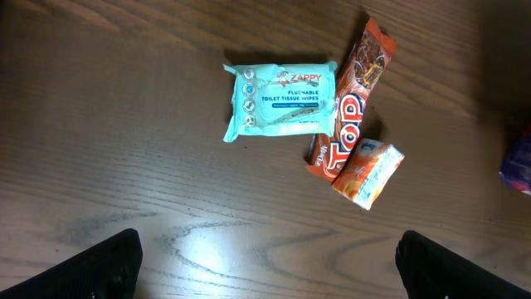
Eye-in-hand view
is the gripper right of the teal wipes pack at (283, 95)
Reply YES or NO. NO
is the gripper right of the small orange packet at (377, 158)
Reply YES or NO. NO
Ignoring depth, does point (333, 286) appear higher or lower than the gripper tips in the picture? lower
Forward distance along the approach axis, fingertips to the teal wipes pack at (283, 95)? 20.0 cm
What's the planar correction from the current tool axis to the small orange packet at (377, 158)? 11.6 cm right, then 6.1 cm down
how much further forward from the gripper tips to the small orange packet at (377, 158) 18.2 cm
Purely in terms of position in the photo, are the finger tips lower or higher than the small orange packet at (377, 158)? lower
